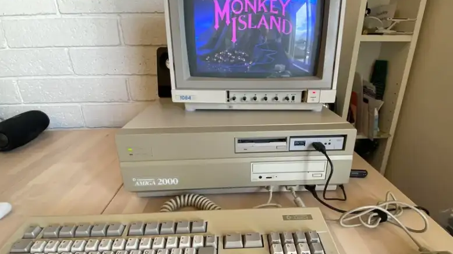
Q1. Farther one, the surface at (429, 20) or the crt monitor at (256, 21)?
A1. the surface at (429, 20)

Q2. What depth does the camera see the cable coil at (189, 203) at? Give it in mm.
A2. 587 mm

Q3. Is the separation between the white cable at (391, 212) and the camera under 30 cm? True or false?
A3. false

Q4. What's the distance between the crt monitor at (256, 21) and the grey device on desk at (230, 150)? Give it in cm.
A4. 24.4 cm

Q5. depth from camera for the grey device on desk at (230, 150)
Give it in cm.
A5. 58.3 cm

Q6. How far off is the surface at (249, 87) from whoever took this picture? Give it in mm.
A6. 654 mm

